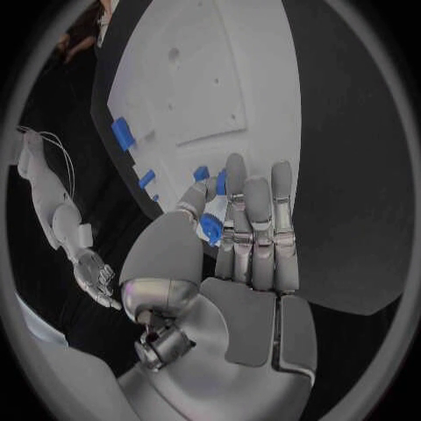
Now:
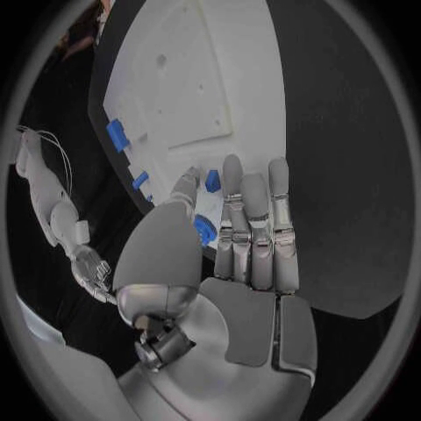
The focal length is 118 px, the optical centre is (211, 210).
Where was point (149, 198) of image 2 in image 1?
[155, 198]
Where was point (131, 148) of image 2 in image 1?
[136, 147]
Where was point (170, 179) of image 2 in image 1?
[178, 177]
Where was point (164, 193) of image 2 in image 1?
[171, 192]
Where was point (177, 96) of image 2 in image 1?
[189, 90]
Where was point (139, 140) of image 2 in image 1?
[146, 138]
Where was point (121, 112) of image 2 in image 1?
[127, 110]
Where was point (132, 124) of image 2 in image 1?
[140, 121]
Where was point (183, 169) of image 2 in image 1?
[193, 167]
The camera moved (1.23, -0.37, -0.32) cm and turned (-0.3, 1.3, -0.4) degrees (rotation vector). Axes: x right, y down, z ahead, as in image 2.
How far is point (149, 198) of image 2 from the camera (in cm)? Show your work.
Same point in image 1: (155, 198)
Lens distortion: too large to triangulate
Estimated depth ≈ 30.3 cm
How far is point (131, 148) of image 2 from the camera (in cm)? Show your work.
Same point in image 1: (136, 147)
Lens distortion: too large to triangulate
Estimated depth ≈ 24.4 cm
